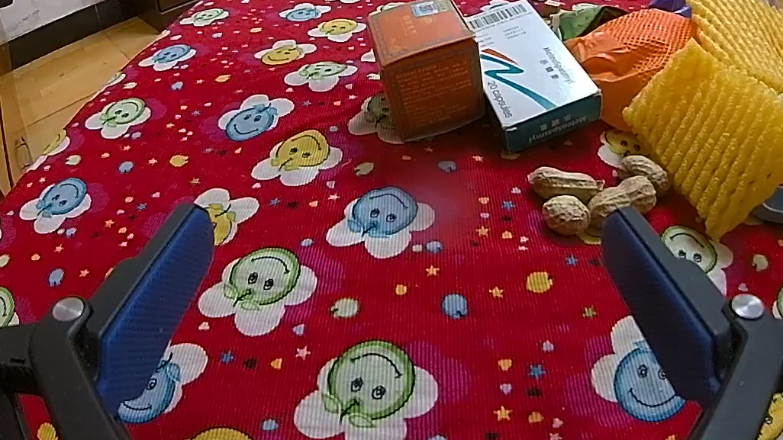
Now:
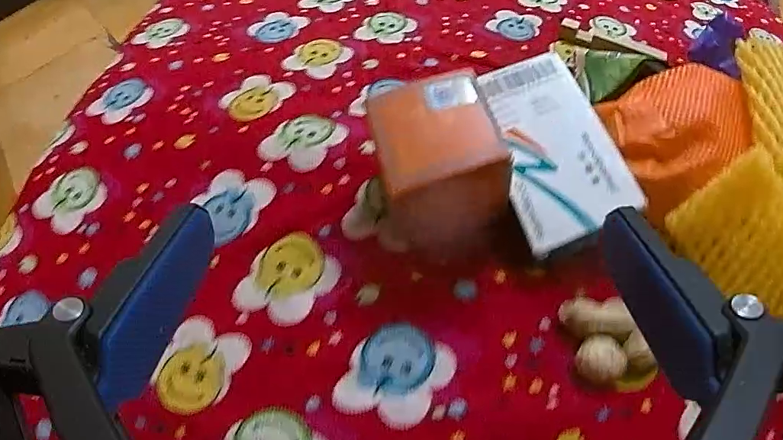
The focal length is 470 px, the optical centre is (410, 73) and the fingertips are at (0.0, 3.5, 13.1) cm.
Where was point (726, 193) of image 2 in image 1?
[671, 79]
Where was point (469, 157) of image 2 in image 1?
[442, 41]
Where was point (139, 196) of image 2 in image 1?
[179, 113]
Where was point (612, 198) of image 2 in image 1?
[569, 87]
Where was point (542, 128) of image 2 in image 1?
[511, 46]
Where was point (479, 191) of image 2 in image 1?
[455, 77]
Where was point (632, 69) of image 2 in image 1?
[594, 15]
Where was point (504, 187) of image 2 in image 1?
[476, 79]
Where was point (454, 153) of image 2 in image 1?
[431, 39]
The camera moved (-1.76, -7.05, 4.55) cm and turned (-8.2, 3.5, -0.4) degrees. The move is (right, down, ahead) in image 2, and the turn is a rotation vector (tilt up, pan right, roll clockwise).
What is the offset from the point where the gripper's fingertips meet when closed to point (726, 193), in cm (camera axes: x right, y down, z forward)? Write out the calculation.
In image 1: (671, 79)
Lens distortion: too large to triangulate
Depth ~ 14.8 cm
Right of the camera ~ 12.3 cm
Down from the camera ~ 4.7 cm
From the fingertips = (right, down, depth) - fingertips = (12.3, 4.7, 14.8) - (0.0, 3.5, 13.1) = (12.3, 1.2, 1.7) cm
Between the fingers? no
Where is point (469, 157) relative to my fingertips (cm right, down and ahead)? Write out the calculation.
In image 1: (442, 41)
Lens distortion: small
Without the rotation = (442, 41) rotated by (8.2, -3.5, 0.4) degrees = (414, -27)
Shift in y = -27 - 157 = -184 px
Pixels from centre = -27 - 73 = -100 px
Depth = (focal length * move down - pixels from centre * move ahead) / shift = (470 * (-7.05) - (-100) * 4.55) / (-184) = (-3313.5 - (-455)) / (-184) = -2858.5 / (-184) = 15.5 cm
Right of the camera = (x - centre x) * depth / focal length = (469 - 410) * 15.5 / 470 = 1.9 cm
Down from the camera = (y - centre y) * depth / focal length = (157 - 73) * 15.5 / 470 = 2.8 cm
From the fingertips = (right, down, depth) - fingertips = (1.9, 2.8, 15.5) - (0.0, 3.5, 13.1) = (1.9, -0.7, 2.4) cm
Between the fingers? no
